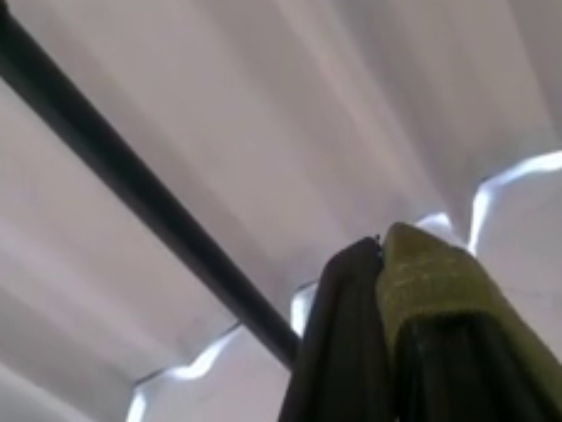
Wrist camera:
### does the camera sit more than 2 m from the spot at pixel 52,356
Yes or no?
no

